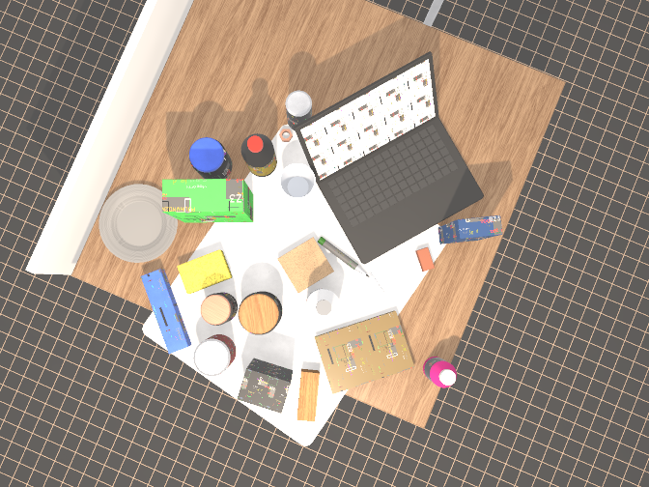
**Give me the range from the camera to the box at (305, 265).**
About 1.32 metres

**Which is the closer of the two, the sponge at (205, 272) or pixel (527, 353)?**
The sponge at (205, 272)

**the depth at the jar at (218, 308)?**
About 1.22 metres

